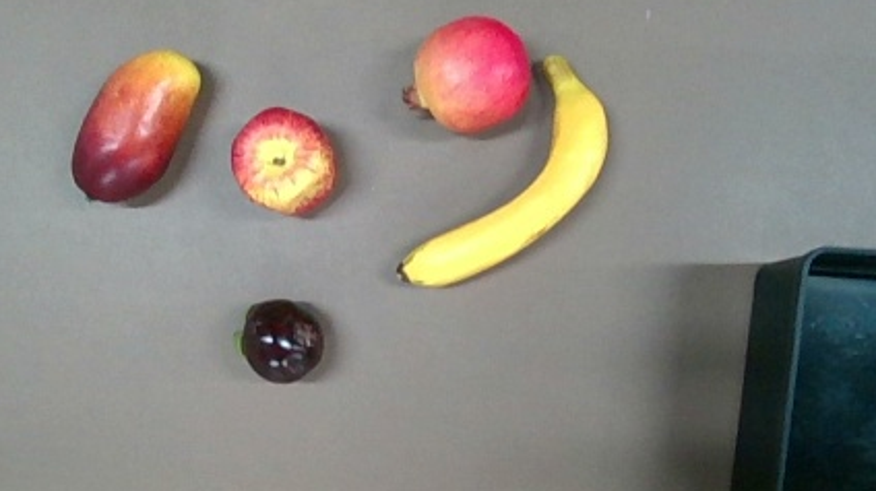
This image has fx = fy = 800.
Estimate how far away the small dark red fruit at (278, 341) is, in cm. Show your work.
Real size ≈ 5.9 cm
Endpoints: (240, 341), (323, 341)
Apparent size = 323 - 240 = 83 px
Distance from the camera = focal length * real size / apparent size = 800 * 5.9 / 83 = 56.9 cm
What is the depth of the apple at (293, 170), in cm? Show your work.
Real size ≈ 7.3 cm
Endpoints: (247, 124), (324, 201)
Apparent size = sqrt((324 - 247)^2 + (201 - 124)^2) = 109 px
Distance from the camera = focal length * real size / apparent size = 800 * 7.3 / 109 = 53.6 cm
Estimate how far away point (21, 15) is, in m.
0.608
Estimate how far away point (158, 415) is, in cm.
63.3
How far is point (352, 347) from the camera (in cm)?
61.4
